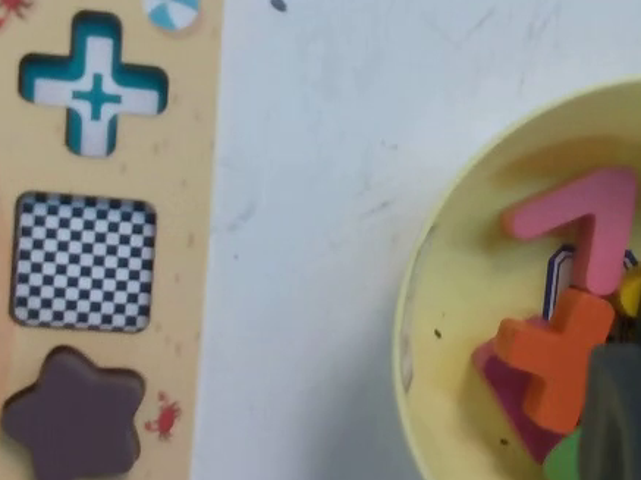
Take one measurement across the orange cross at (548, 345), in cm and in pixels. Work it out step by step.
Actual size ≈ 3.2 cm
Edges: (525, 412), (568, 290)
Size in pixels = sqrt((568 - 525)^2 + (412 - 290)^2) = 129 px
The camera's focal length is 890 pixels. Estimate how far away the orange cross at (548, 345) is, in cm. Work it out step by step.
Depth = focal length * actual size / size in pixels = 890 * 3.2 / 129 = 22.1 cm
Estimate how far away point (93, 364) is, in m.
0.225
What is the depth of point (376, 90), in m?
0.227
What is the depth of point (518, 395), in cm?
22.5
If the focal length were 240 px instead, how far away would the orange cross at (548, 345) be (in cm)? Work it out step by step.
Depth = focal length * actual size / size in pixels = 240 * 3.2 / 129 = 6.0 cm
